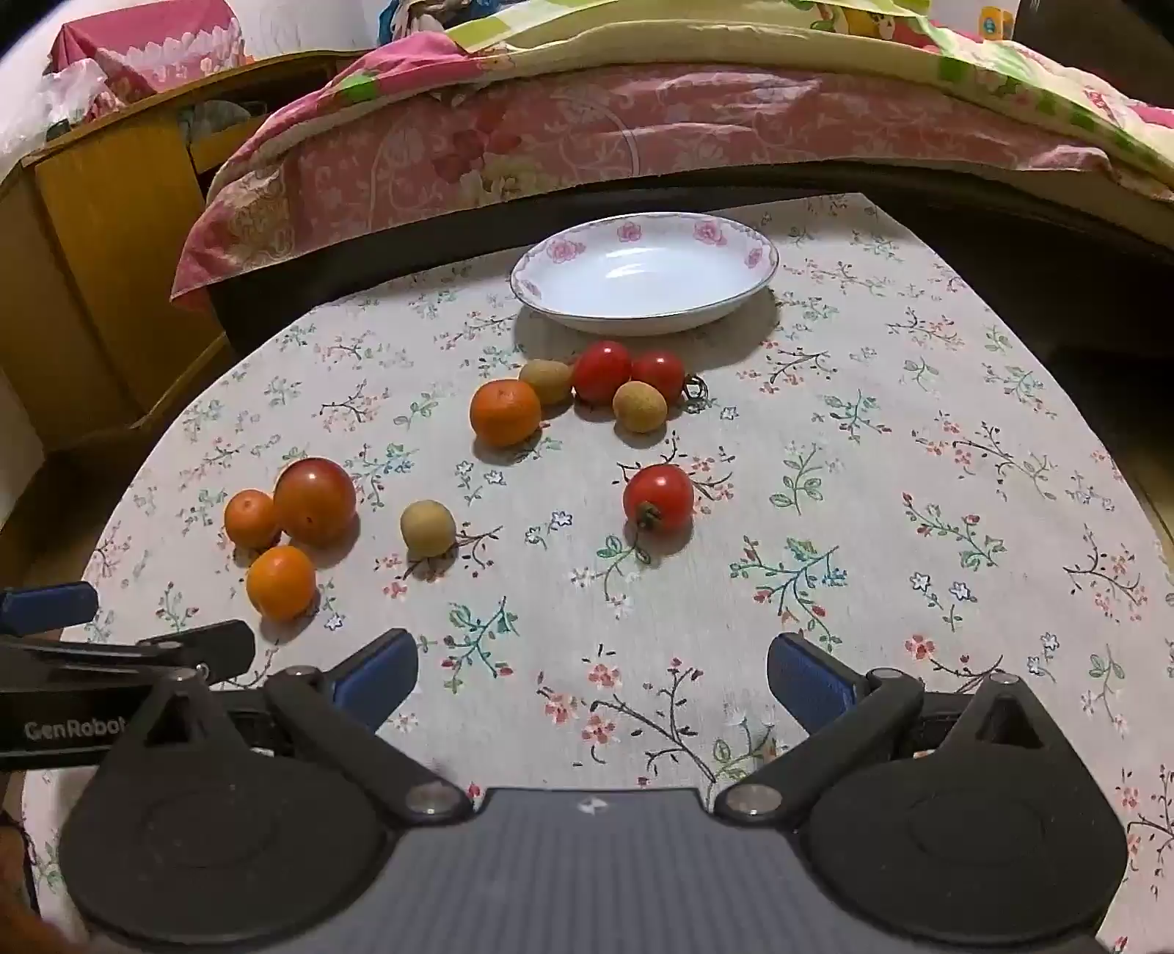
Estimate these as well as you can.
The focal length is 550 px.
Ignoring perspective, the bigger of the tan fruit at pixel (642, 409) and the large reddish fruit at pixel (315, 492) is the large reddish fruit.
Pushing the white dish at pixel (646, 273) to the pale floral cloth at pixel (907, 498) moves it, in depth from the camera, closer
Horizontal move in the image needed to bring the white dish at pixel (646, 273) to the large reddish fruit at pixel (315, 492): left.
